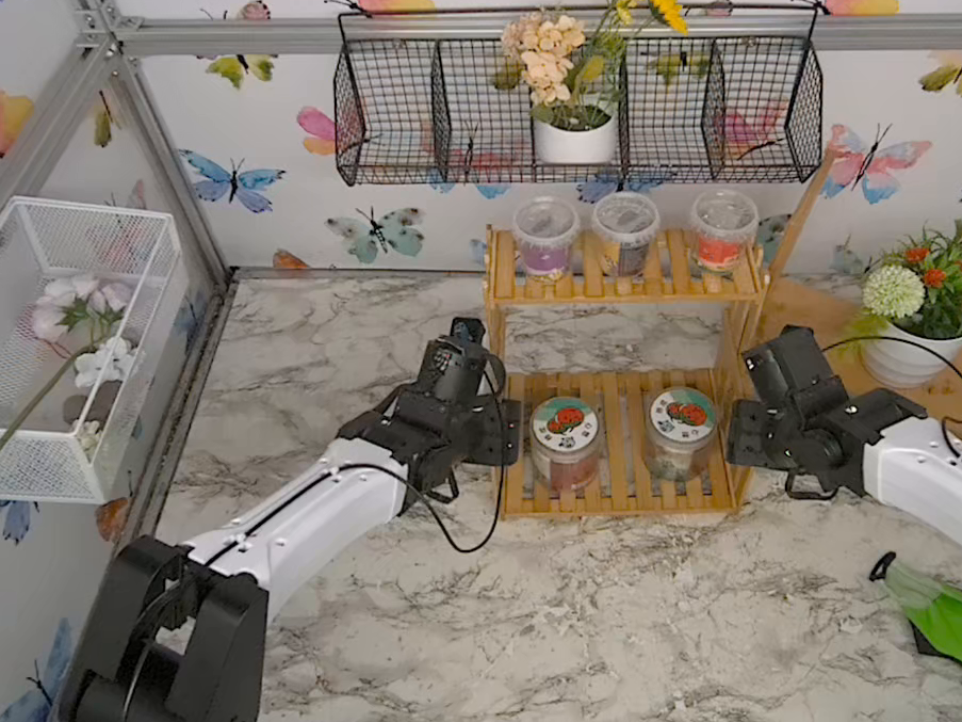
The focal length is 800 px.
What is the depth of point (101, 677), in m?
0.454
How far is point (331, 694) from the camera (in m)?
0.849
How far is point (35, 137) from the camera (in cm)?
81.7
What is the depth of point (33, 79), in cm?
86.7
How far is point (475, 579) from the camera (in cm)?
92.4
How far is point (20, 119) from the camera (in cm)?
83.5
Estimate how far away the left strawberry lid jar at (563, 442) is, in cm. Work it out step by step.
True size ≈ 11.0 cm
Endpoints: (563, 397), (563, 488)
Size in the image = 488 - 397 = 91 px
Depth = focal length · true size / size in the image = 800 · 11.0 / 91 = 96.7 cm
